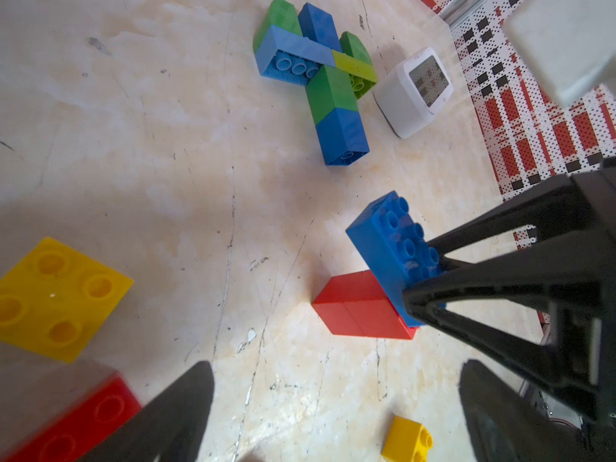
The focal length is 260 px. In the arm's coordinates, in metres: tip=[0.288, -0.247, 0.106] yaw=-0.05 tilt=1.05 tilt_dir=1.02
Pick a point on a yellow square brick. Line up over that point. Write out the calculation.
Yellow square brick: at (46, 308)
Where the gripper would land: (240, 362)
Offset right in the picture: about -0.086 m
Offset up in the picture: about 0.021 m
Picture right, in the arm's axes = (cos(yaw), sin(yaw)) = (cos(-0.05), sin(-0.05)) = (0.999, -0.050)
Picture up, in the arm's axes = (-sin(yaw), cos(yaw)) = (0.050, 0.999)
Move = offset right * picture right + offset up * picture up = -0.086 * (0.999, -0.050) + 0.021 * (0.050, 0.999) = (-0.085, 0.025) m
Target = tip + move = (0.288, -0.247) + (-0.085, 0.025) = (0.203, -0.222) m
Length of the move = sqrt((-0.085)^2 + 0.025^2) = 0.089 m
Lined up before moving (within 0.02 m)? 0.089 >= 0.02, so no
